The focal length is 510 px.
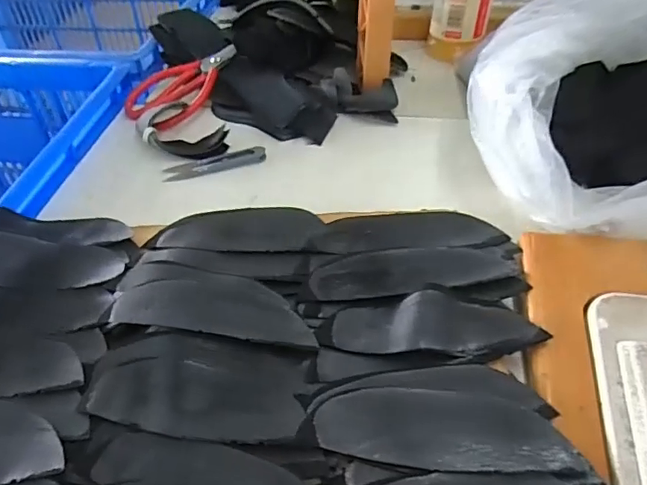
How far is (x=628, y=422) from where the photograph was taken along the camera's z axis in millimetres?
301

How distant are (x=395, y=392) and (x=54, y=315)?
24.6 centimetres

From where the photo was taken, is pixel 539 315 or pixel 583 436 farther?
pixel 539 315

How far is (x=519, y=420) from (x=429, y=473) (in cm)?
6.1

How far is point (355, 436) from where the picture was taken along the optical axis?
29.2cm

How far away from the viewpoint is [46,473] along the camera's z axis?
27.0cm

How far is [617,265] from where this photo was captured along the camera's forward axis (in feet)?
1.213

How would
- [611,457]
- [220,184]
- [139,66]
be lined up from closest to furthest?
[611,457] < [220,184] < [139,66]

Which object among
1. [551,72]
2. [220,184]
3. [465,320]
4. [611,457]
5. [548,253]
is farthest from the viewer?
[220,184]

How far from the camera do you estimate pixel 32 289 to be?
368 mm

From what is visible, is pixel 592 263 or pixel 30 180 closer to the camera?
pixel 592 263

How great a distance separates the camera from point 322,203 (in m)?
0.446

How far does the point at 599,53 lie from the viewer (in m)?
0.451

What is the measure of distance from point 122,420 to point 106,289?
0.109 meters

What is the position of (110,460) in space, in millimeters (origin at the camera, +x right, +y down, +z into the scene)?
(-124, 127, 281)

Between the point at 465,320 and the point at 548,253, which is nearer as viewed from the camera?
the point at 465,320

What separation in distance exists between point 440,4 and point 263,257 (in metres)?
0.406

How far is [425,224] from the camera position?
0.419m

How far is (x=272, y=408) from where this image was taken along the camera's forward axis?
11.92 inches

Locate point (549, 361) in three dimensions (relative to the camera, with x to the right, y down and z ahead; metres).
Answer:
(0.135, 0.073, 0.329)

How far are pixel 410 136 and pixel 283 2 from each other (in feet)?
0.745

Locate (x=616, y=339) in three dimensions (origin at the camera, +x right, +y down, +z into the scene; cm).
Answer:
(17.3, 5.9, 33.1)

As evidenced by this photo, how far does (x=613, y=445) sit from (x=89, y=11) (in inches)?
47.27
